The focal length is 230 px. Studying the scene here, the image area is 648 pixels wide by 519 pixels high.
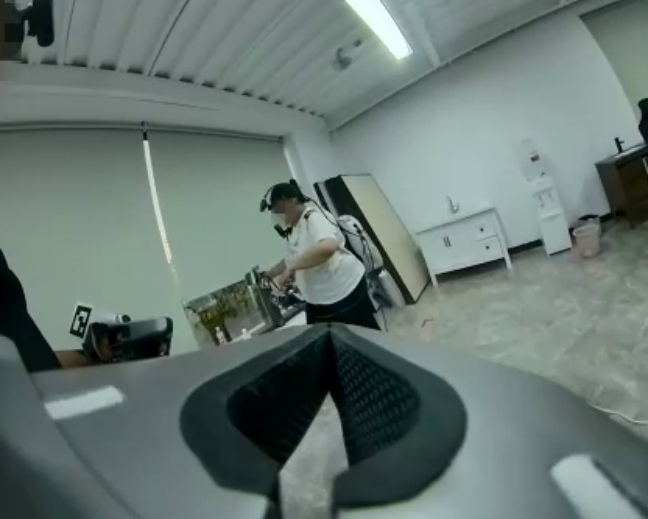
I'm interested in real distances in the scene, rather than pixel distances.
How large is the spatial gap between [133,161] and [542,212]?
4086 mm

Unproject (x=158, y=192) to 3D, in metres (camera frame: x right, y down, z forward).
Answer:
(-1.421, -0.511, 1.722)

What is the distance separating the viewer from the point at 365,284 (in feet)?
4.980

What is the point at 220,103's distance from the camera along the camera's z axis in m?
1.942

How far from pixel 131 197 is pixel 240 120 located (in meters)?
1.432

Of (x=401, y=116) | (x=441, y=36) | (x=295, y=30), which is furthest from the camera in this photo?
(x=401, y=116)

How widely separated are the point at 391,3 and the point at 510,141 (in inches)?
86.13

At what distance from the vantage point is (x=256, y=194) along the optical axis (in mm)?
2529

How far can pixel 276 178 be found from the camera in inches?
109.70

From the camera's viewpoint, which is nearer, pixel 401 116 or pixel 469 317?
pixel 469 317

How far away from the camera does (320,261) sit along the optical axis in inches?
51.01

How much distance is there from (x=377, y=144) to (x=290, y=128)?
1.371 meters

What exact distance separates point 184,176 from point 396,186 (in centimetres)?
280.4

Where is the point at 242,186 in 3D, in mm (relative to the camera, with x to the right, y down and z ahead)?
(-899, -771, 2400)

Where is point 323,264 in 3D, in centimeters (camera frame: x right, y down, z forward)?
(-0.5, 2.9, 143.4)

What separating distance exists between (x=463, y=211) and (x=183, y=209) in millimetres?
3341

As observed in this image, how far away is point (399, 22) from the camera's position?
5.152 feet

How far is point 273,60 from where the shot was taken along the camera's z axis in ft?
5.771

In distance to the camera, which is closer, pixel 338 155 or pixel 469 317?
pixel 469 317

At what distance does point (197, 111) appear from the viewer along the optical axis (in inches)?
72.22

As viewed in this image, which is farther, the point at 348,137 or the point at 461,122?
the point at 348,137

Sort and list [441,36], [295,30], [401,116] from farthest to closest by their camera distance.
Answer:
[401,116] > [441,36] > [295,30]

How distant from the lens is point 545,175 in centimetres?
190.2
